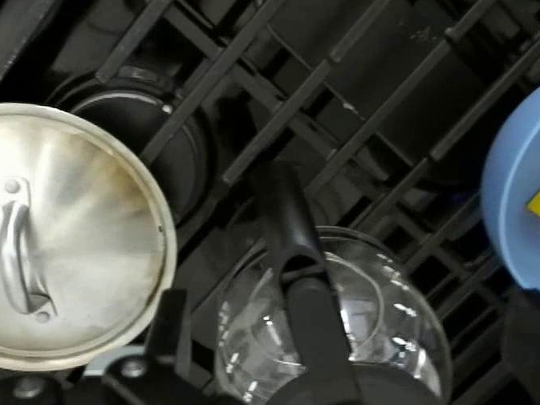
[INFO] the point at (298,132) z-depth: 0.401 m
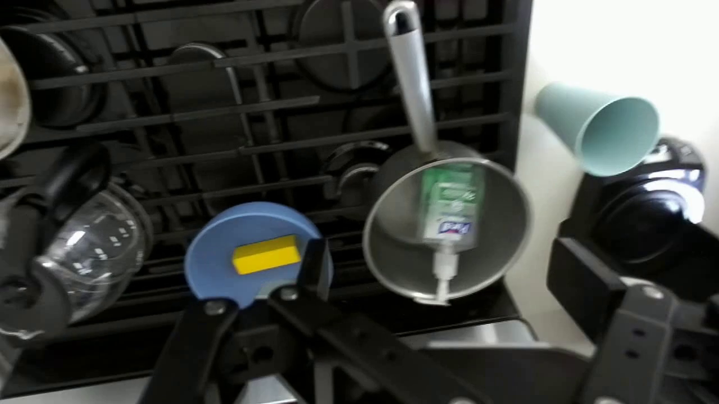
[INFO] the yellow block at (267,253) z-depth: 0.529 m
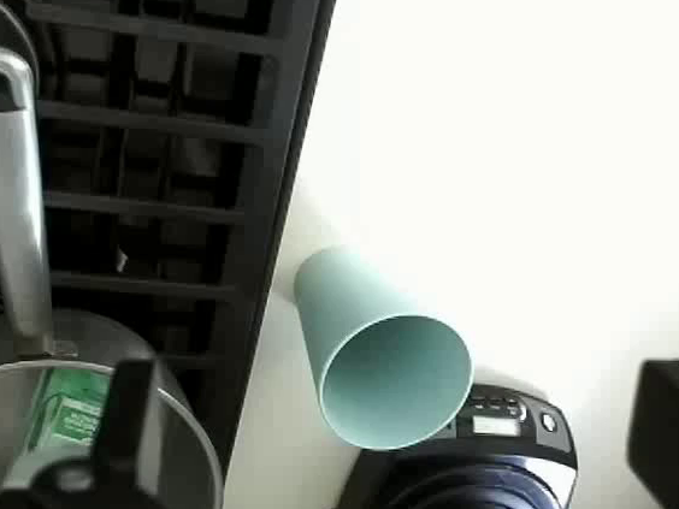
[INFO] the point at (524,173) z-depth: 0.586 m
